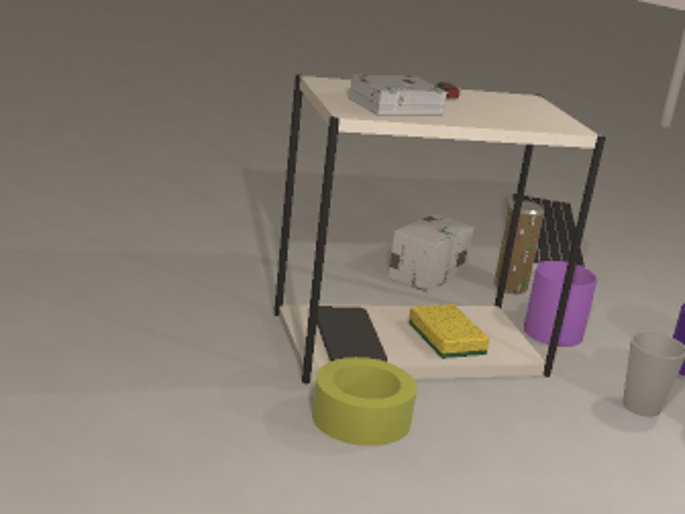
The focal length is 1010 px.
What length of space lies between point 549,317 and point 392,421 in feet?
1.207

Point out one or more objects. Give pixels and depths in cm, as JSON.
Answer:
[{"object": "sponge", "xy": [449, 331], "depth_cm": 127.3}, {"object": "box", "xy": [398, 96], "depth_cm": 110.6}, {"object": "mug", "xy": [549, 296], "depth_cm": 133.8}, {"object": "phone", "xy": [349, 333], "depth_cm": 127.3}]

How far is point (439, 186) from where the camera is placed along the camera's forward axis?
76.91 inches

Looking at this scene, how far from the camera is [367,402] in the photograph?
106.6 centimetres

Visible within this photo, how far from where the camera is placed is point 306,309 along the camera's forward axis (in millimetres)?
1344

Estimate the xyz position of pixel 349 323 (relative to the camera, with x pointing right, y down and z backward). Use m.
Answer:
(0.011, 0.085, -1.300)

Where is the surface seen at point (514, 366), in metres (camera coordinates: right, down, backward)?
(0.219, 0.138, -1.257)

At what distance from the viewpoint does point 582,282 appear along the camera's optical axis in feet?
4.570

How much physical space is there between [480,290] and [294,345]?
37.3cm

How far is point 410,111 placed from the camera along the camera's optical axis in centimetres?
112.1

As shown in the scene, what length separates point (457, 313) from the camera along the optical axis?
132.8cm

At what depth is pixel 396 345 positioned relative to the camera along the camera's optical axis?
1.274 m

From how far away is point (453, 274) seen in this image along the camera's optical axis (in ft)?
5.027
